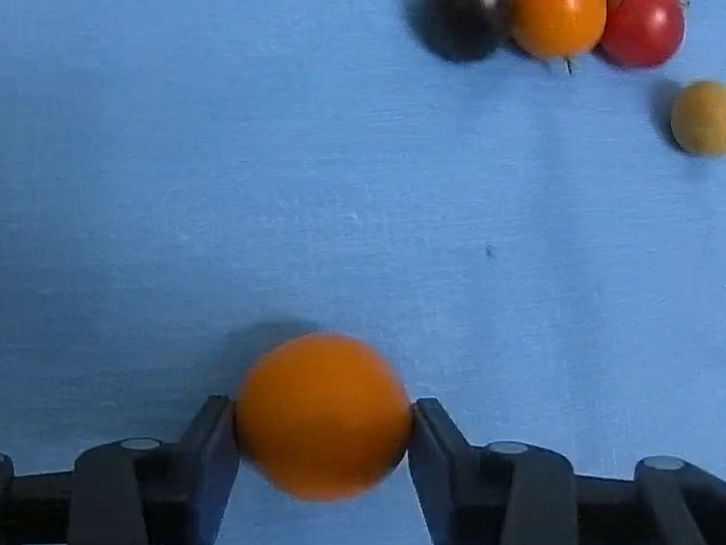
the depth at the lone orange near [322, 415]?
approximately 5.2 in

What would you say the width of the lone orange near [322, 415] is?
approximately 1.3 in

